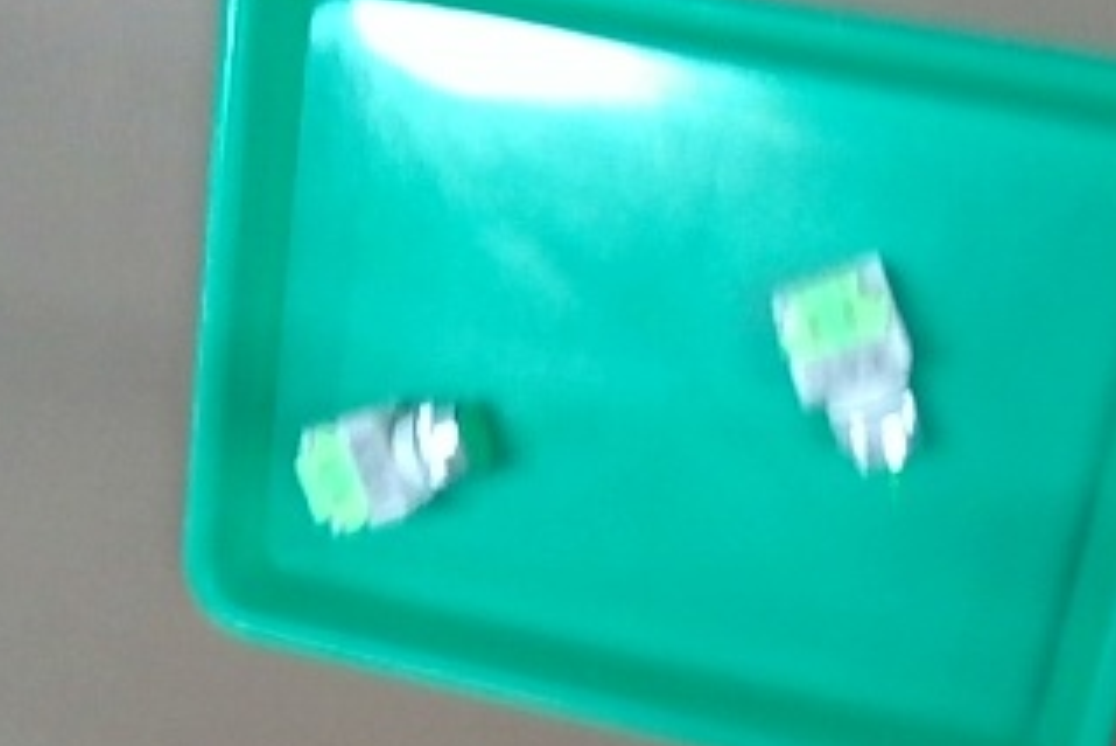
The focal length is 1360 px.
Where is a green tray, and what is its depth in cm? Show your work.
Location: (610, 215)
Endpoints: (626, 728), (762, 2)
Span in the image = sqrt((762 - 626)^2 + (728 - 2)^2) = 739 px
Real span ≈ 25.2 cm
Depth = focal length * real span / span in the image = 1360 * 25.2 / 739 = 46.4 cm
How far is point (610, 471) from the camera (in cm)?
48.8
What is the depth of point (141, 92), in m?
0.478
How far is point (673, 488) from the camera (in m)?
0.486
